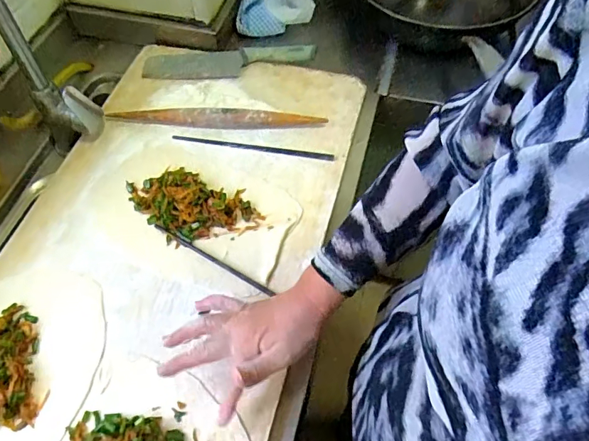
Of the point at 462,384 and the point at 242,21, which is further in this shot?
the point at 242,21

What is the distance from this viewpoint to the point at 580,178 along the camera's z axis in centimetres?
22.7

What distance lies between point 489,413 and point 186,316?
356 mm

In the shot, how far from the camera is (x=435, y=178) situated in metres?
0.414

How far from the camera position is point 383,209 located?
0.428m

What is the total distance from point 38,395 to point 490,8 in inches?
41.94

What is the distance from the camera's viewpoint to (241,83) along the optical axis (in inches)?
29.26

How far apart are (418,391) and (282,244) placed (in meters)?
0.256

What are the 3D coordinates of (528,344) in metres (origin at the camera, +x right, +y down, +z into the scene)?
(0.114, 0.061, 0.229)

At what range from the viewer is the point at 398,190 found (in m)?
0.429

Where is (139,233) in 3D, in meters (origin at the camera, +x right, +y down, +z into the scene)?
(-0.207, 0.017, 0.579)

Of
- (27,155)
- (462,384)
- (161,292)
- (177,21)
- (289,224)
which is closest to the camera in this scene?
(462,384)

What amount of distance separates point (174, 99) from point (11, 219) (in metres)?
0.323

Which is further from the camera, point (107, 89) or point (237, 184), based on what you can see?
point (107, 89)

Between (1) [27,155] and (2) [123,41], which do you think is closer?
(1) [27,155]

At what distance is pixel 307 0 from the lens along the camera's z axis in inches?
35.59

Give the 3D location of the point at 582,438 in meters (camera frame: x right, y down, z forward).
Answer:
(0.125, 0.096, 0.205)

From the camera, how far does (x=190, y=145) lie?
65.8 cm

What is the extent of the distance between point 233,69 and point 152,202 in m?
0.307

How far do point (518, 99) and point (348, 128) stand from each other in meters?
0.402

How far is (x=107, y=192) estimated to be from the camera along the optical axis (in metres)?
0.610

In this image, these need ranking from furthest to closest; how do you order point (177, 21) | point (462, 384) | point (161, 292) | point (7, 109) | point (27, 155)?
point (177, 21), point (27, 155), point (7, 109), point (161, 292), point (462, 384)

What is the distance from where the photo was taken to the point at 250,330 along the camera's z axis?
42.8 centimetres
